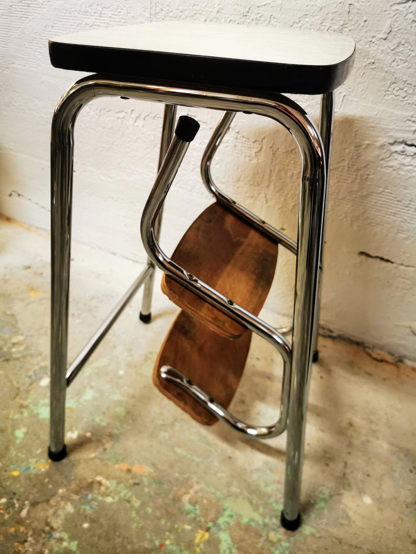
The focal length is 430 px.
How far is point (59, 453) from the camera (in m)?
0.738
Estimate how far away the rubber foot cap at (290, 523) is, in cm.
67.4
